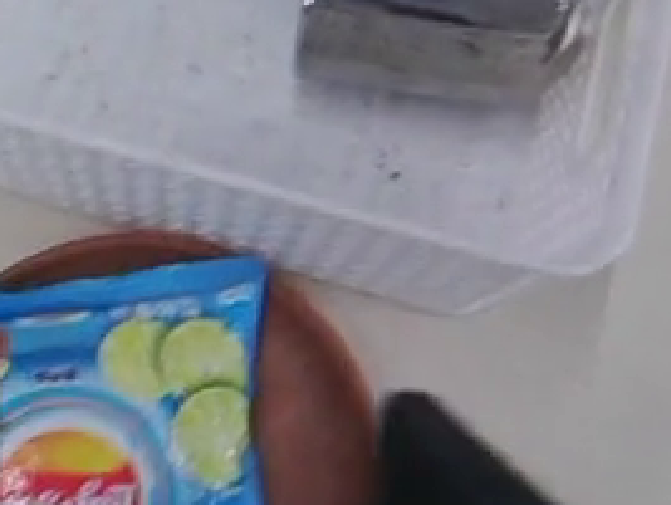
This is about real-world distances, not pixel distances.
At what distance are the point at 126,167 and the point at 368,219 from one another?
0.065m

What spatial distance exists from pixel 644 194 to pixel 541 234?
57 millimetres

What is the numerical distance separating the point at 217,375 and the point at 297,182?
3.40 inches

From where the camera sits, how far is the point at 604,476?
0.397 m

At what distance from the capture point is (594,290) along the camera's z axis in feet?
1.354

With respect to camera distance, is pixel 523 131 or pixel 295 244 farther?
pixel 523 131

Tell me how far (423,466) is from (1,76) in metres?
0.328

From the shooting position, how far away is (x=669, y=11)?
35.5 cm

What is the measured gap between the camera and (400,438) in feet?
0.361

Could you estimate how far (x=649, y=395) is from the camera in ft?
1.333

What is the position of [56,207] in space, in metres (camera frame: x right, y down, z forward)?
(-0.089, -0.014, 0.391)

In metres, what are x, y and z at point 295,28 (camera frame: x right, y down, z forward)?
(-0.013, -0.076, 0.421)

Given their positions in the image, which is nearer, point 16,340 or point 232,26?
point 16,340

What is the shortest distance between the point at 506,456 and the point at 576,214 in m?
0.084

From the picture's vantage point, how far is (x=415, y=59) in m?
0.380

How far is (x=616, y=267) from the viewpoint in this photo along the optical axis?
41.6cm

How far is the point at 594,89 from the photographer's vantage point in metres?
0.385

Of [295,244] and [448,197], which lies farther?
[448,197]

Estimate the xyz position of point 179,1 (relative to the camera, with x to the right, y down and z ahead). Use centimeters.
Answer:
(-5.3, -8.6, 41.7)

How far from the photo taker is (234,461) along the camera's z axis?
0.337 meters

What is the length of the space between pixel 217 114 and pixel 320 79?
1.46 inches
